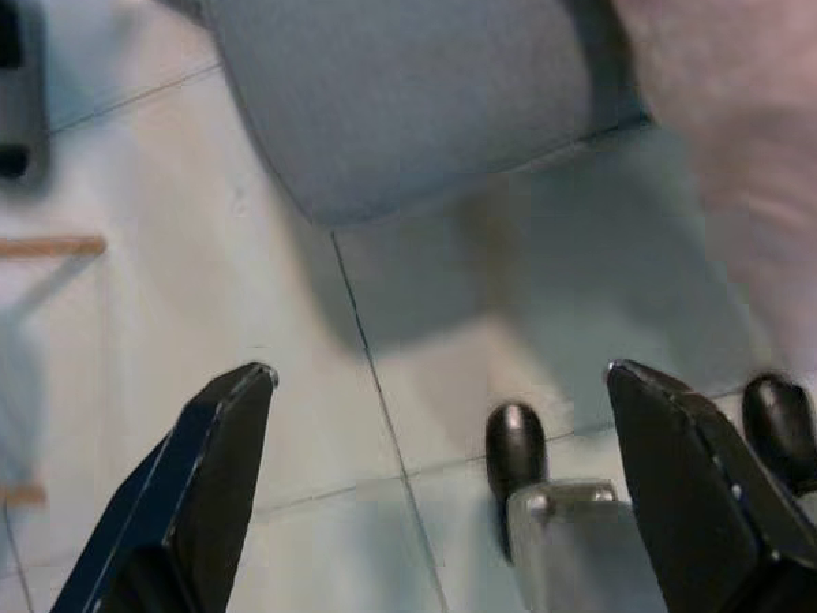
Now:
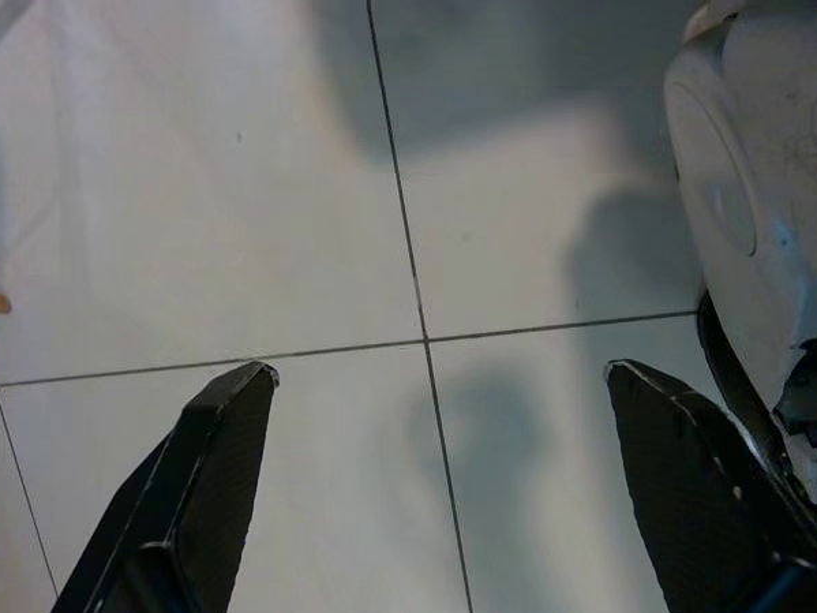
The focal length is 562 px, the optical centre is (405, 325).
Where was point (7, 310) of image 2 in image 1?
[41, 500]
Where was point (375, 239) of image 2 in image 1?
[358, 411]
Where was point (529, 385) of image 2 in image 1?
[476, 497]
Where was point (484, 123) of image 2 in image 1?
[423, 332]
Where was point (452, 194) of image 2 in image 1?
[407, 377]
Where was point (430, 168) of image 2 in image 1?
[391, 362]
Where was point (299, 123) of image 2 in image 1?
[297, 339]
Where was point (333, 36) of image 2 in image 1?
[318, 284]
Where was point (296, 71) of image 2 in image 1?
[293, 306]
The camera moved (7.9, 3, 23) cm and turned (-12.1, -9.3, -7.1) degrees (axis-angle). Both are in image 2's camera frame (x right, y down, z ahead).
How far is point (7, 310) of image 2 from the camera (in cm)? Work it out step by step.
Same point in image 1: (41, 500)
Lens distortion: small
With the camera's turn undone = (41, 500) rotated by (12.1, 9.3, 7.1) degrees = (159, 332)
Parallax in x = 159 - 7 = 152 px
Pixels from centre = 159 - 405 = -246 px
Depth = (focal length × move right - pixels from centre × move ahead) / parallax = (562 × 7.9 - (-246) × 23) / 152 = (4439.8 - (-5658)) / 152 = 10097.8 / 152 = 66.4 cm
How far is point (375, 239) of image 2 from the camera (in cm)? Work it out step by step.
Same point in image 1: (358, 411)
Lens distortion: small
With the camera's turn undone = (358, 411) rotated by (12.1, 9.3, 7.1) degrees = (447, 291)
Parallax in x = 447 - 375 = 72 px
Pixels from centre = 447 - 405 = 42 px
Depth = (focal length × move right - pixels from centre × move ahead) / parallax = (562 × 7.9 - 42 × 23) / 72 = (4439.8 - 966) / 72 = 3473.8 / 72 = 48.2 cm
